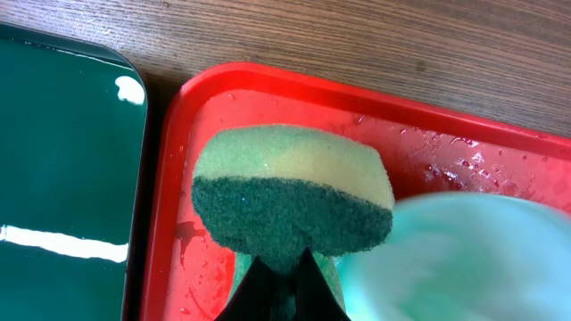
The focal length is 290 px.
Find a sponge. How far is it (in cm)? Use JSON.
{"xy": [290, 191], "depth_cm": 7.8}
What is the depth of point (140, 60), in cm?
17.4
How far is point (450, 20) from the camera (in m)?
0.189
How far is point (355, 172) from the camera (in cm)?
8.4
